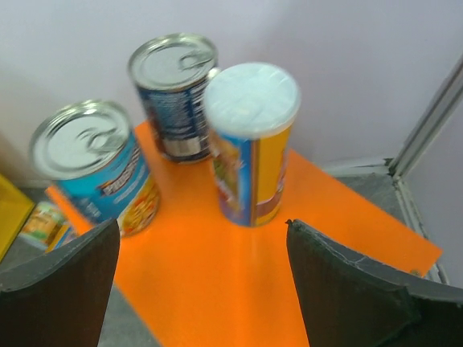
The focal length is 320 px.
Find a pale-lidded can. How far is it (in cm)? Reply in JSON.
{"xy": [252, 98], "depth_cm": 21.0}
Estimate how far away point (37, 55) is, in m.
0.50
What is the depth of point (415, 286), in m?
0.07
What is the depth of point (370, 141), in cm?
68.0
